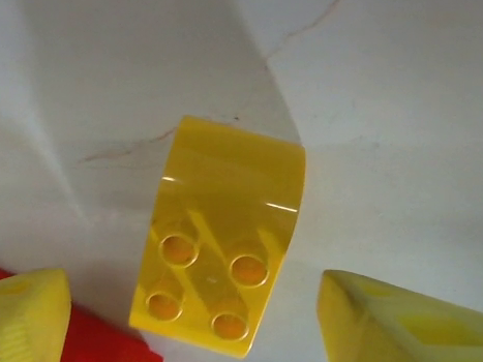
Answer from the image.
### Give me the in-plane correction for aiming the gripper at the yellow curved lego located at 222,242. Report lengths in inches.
right 0.2 and up 0.5

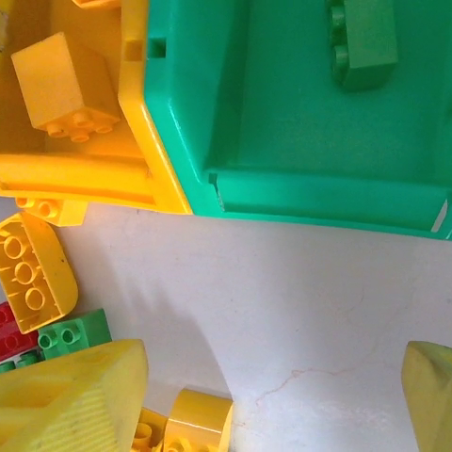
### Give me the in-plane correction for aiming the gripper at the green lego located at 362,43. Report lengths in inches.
right 1.4 and up 2.8

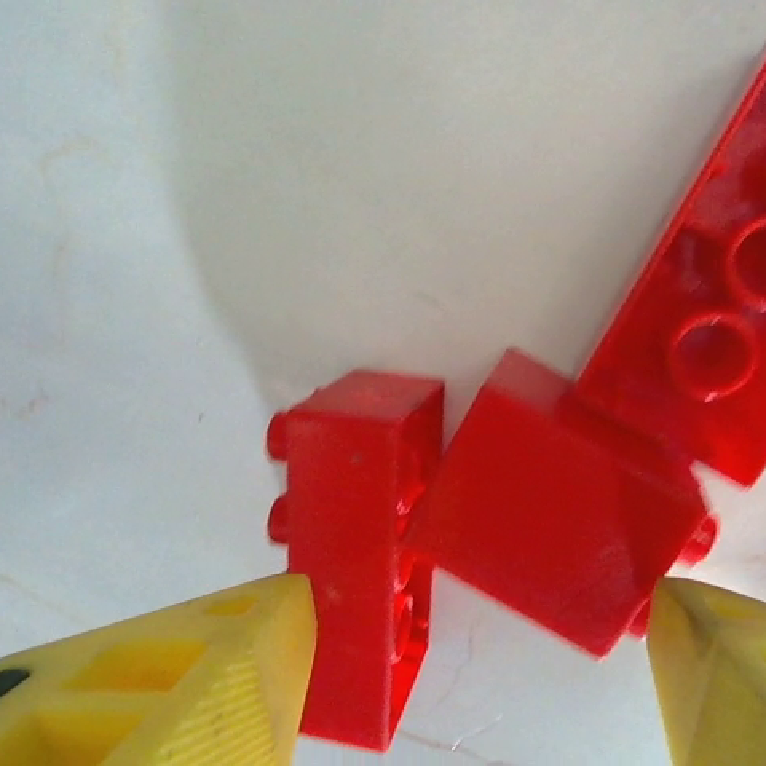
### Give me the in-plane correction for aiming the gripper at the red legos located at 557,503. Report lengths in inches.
right 0.5 and up 0.5

